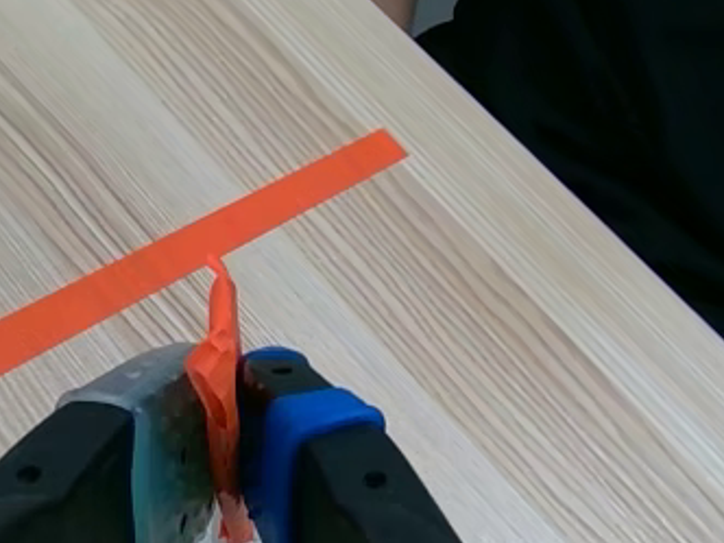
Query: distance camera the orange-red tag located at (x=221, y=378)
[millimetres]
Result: Approx. 117 millimetres.
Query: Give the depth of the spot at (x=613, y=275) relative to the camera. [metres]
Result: Approx. 0.421 metres.
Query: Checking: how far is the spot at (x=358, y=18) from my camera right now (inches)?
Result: Approx. 18.5 inches.
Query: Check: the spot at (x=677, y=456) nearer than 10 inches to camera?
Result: No.
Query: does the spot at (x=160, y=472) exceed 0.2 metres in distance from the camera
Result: No.
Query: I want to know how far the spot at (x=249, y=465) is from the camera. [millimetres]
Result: Approx. 119 millimetres.
